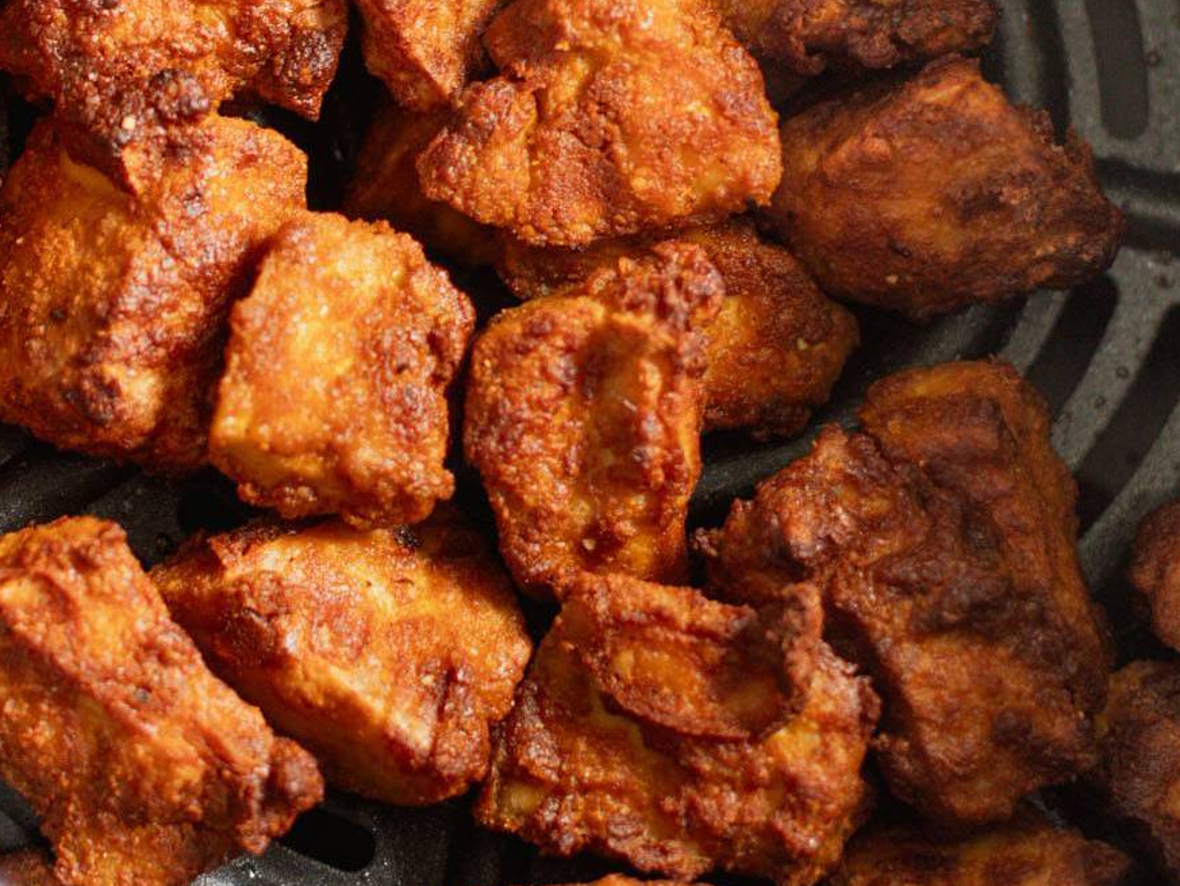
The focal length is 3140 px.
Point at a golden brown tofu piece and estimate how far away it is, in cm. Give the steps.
Pixel: (940, 583)
Opposite edges: (869, 388), (1021, 800)
Apparent size = √((1021 − 869)² + (800 − 388)²) = 439 px
Physical size ≈ 4.1 cm
Depth = focal length × physical size ÷ apparent size = 3140 × 4.1 ÷ 439 = 29.3 cm
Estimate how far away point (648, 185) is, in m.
0.30
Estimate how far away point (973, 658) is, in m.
0.30
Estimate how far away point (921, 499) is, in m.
0.30
